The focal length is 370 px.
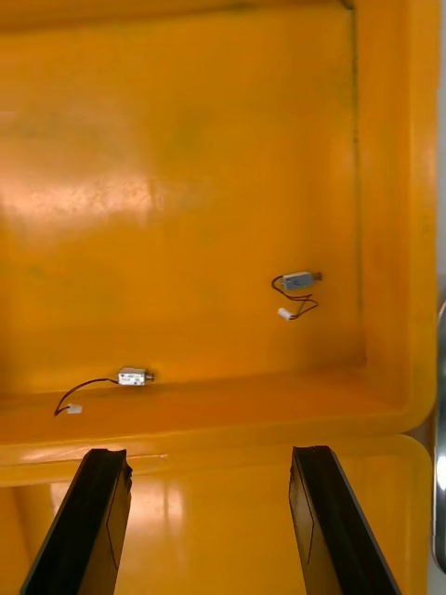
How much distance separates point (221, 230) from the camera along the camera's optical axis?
0.275 metres

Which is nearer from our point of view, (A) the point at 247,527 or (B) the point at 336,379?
(B) the point at 336,379

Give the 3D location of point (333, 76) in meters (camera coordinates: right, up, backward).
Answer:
(0.085, 0.150, -0.257)

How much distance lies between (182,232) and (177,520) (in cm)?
24.8

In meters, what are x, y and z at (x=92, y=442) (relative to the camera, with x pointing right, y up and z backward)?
(-0.079, -0.100, -0.237)

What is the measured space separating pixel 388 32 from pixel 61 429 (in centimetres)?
32.8

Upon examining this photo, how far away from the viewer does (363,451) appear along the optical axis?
23.4 centimetres

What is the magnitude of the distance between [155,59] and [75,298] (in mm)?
184

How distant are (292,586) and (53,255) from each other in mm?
358

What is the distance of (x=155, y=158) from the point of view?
26.7cm

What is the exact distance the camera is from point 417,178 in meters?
0.205

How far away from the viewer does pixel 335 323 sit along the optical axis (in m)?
0.287

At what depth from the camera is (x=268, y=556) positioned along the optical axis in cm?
32.3

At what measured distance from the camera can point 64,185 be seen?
0.269 m

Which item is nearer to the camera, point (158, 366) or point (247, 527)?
point (158, 366)

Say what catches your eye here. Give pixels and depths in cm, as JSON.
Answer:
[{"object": "bin", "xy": [186, 186], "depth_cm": 27.0}]

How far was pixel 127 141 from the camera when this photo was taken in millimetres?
264

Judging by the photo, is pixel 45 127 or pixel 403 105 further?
pixel 45 127
